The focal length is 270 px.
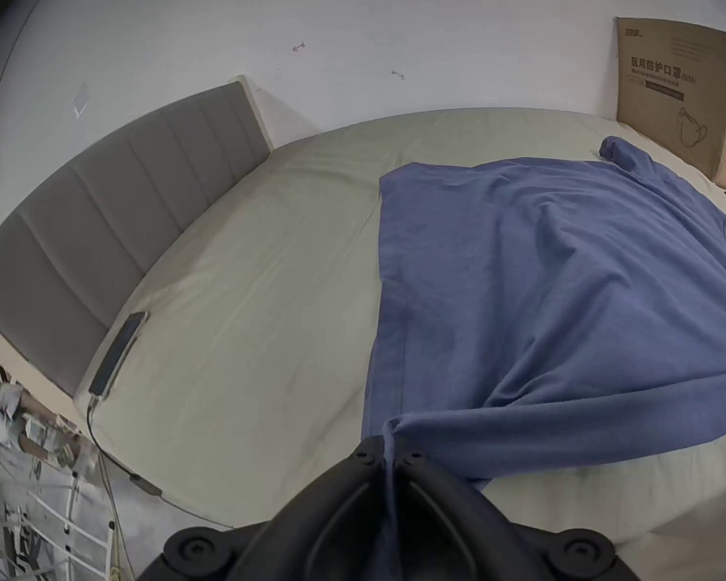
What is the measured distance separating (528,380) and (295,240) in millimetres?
326

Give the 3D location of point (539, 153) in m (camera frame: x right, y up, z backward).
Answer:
(0.330, 0.279, -0.419)

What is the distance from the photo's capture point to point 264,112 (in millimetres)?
1001

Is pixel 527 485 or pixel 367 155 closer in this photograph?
pixel 527 485

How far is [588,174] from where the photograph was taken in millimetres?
306

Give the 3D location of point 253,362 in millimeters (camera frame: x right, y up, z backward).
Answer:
(-101, -63, -233)

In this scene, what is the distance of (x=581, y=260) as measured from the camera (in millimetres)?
179

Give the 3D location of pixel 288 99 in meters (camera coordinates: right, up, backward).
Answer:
(-0.327, 0.802, -0.959)

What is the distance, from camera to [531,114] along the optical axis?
26.82 inches

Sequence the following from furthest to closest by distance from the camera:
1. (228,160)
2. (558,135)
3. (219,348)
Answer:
(228,160) → (558,135) → (219,348)

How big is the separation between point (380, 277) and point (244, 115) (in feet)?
3.448

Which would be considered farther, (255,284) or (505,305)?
(255,284)

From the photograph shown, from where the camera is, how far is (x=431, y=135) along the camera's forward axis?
60.0cm

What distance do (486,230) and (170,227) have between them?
728 mm

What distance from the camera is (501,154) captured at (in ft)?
1.424

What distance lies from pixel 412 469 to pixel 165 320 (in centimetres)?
41.3

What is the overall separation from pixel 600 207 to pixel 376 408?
0.343 meters

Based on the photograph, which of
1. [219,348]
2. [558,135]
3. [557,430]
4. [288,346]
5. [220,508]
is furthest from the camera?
[558,135]

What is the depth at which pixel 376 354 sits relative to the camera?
0.197m

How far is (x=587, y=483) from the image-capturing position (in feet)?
0.305

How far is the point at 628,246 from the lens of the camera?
18.9 cm

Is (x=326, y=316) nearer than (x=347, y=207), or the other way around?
(x=326, y=316)

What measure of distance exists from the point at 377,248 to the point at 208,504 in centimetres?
29.1
